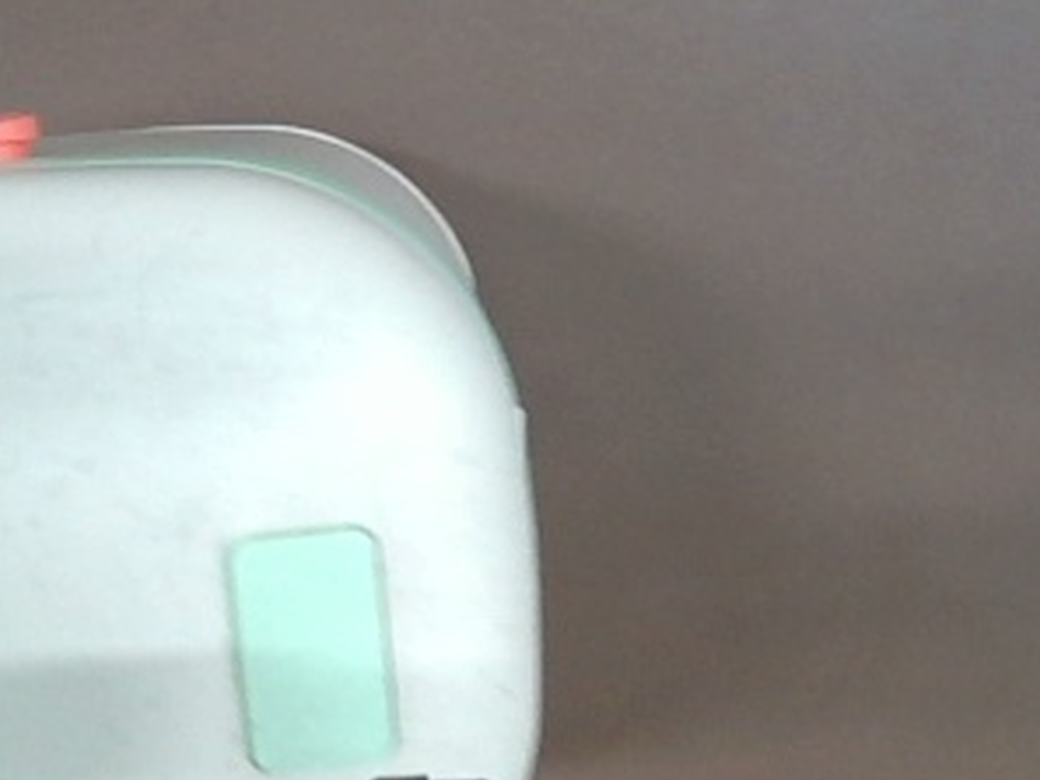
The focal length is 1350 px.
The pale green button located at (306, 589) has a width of 2.5 cm.
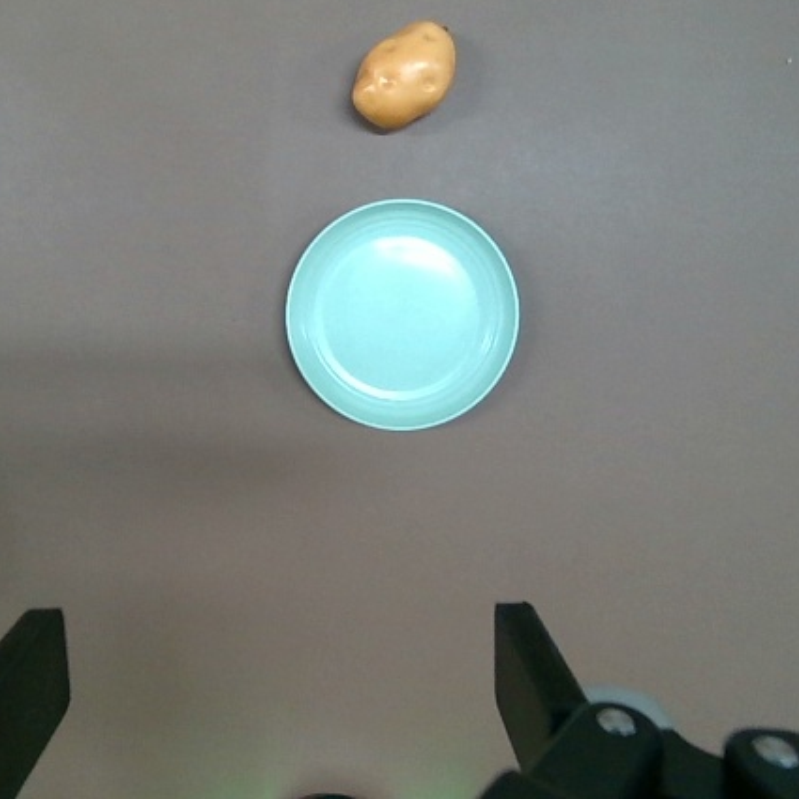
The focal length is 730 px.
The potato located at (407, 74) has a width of 8.9 cm.
